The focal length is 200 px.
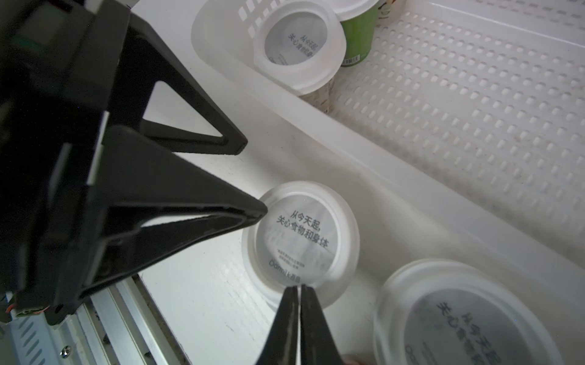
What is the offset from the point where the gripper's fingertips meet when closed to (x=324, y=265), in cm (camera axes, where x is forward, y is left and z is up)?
(1.8, -1.6, 0.7)

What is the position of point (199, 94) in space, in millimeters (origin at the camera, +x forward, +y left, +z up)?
(114, 53, 45)

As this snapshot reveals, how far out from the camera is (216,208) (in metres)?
0.09

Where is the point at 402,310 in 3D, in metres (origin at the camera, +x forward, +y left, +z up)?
(0.102, -0.054, -0.060)

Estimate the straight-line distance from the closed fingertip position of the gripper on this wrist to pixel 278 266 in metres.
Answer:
0.03

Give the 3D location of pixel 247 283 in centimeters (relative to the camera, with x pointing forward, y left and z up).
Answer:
(19.3, 4.4, -9.1)

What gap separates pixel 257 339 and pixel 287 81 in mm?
200

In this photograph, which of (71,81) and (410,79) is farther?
(410,79)

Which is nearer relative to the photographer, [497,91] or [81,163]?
[81,163]

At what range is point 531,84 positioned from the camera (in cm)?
18.7

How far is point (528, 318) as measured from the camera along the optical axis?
9.3 centimetres

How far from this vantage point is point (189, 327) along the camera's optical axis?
193 millimetres

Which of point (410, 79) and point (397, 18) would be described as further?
point (397, 18)

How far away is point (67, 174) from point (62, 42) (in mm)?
37

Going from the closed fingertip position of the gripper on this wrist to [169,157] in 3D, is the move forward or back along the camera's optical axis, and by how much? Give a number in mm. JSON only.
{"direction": "back", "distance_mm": 27}

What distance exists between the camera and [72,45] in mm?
62

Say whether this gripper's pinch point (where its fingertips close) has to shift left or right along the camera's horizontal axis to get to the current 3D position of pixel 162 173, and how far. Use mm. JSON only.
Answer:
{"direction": "left", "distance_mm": 42}

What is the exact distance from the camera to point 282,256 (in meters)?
0.12

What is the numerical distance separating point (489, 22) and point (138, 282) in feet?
1.49

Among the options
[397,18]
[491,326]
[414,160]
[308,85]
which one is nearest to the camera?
[491,326]

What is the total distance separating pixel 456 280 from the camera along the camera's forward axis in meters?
0.10

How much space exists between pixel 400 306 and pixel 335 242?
0.04 meters

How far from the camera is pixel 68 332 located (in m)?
0.22

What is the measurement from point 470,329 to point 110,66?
0.587ft

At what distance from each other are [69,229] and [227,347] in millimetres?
176

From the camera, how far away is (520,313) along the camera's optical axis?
0.10 metres

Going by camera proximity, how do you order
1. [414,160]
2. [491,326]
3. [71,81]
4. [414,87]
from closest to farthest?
[71,81] < [491,326] < [414,160] < [414,87]
